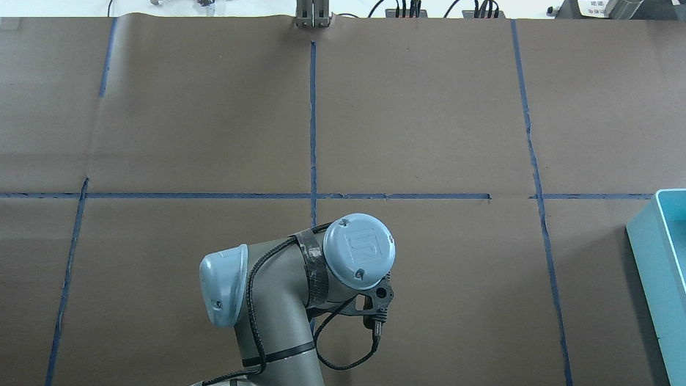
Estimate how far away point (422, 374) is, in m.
0.791
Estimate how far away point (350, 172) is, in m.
0.918
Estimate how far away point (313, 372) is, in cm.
49.9
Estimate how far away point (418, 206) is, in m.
0.893
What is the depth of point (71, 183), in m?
0.900
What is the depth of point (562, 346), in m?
0.807
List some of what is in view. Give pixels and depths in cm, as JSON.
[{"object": "aluminium frame post", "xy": [311, 9], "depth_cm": 99.1}]
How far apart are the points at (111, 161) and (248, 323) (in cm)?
58.0
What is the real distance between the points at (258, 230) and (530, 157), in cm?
51.1
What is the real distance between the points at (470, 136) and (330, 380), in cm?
51.0
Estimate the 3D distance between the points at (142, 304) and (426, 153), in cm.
55.8
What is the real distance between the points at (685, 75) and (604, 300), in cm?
50.8
